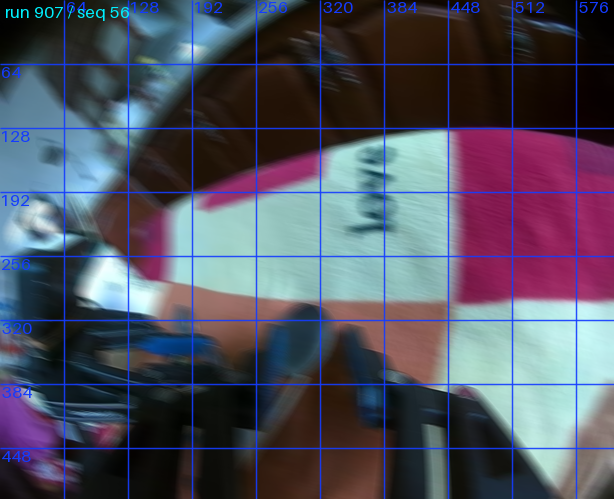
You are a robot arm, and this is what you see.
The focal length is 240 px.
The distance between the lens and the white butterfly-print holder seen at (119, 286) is 234 mm.
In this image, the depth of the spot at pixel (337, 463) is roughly 94 mm.
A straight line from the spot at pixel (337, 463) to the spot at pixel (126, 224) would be 1395 mm long.
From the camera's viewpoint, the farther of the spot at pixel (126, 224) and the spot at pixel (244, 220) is the spot at pixel (126, 224).
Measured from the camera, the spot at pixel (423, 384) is 97 mm away.
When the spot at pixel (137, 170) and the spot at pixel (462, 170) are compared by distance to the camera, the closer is the spot at pixel (462, 170).
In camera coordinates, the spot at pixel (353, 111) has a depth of 443 mm.
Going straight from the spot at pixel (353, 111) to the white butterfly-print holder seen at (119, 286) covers 558 mm.
